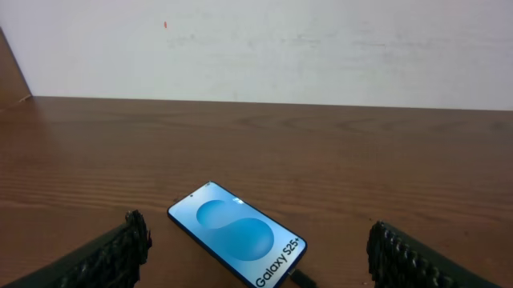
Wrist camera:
Prompt: How far must the jaws travel forward to reach the level of the phone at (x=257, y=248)? Reply in plain English.
Response: Measured along the approach axis, the fingertips are short of the phone by 5 inches.

Prompt: I want to point straight at the phone. In my camera view, up or down? Reply in plain English.
Response: For the jaws to point directly at the phone, the camera frame direction is down.

